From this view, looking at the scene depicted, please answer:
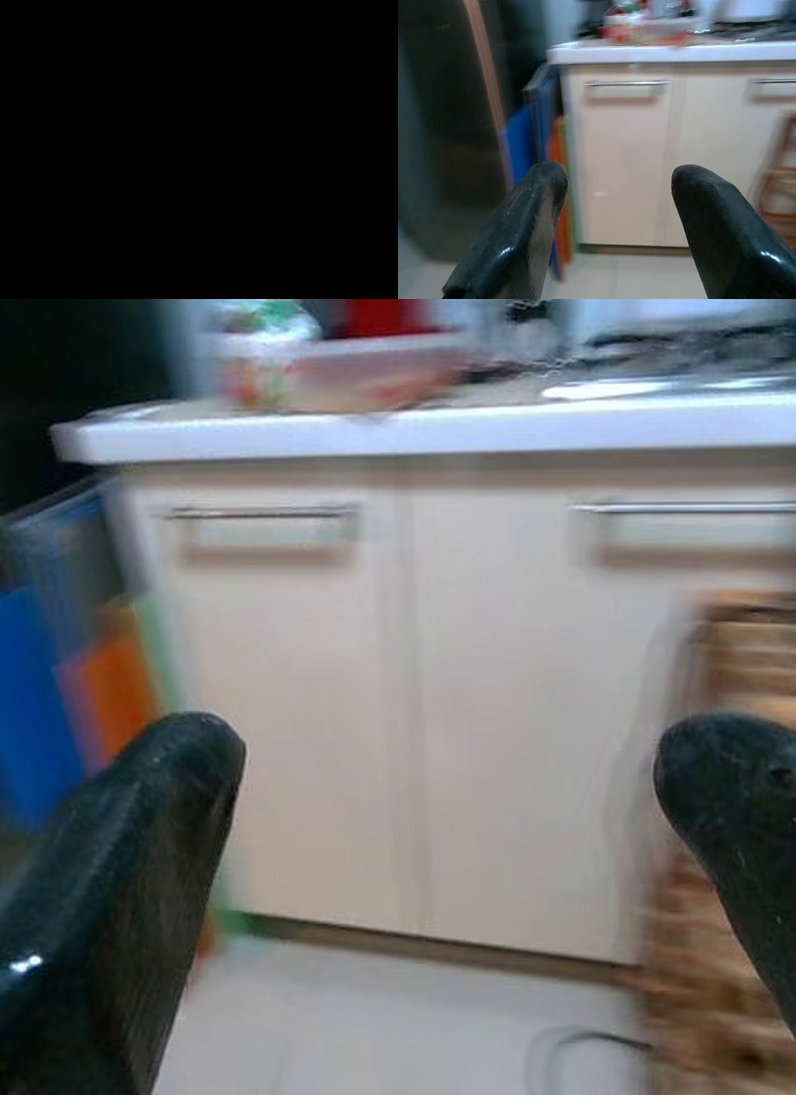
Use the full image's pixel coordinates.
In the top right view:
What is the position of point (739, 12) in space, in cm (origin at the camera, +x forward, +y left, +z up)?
(88.6, -49.5, 48.5)

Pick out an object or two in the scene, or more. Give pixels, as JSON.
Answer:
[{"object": "cream cabinet", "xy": [628, 156]}]

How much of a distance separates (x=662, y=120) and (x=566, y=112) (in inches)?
11.06

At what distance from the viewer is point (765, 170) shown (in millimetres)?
809

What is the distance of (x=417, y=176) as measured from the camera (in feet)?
2.769

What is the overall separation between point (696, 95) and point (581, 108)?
327mm

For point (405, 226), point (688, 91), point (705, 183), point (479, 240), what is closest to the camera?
point (479, 240)

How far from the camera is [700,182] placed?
82 millimetres

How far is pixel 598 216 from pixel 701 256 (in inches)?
33.49

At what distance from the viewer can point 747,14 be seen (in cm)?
88.5

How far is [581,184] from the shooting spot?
850 millimetres

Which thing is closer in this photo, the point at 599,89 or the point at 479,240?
the point at 479,240

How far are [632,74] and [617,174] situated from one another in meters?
0.322

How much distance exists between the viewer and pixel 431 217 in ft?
2.943

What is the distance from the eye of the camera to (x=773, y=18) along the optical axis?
0.908 meters

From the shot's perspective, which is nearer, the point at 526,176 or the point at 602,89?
the point at 526,176

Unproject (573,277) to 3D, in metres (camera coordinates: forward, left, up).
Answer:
(0.950, 0.096, -0.484)

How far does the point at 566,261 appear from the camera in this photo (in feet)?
3.138
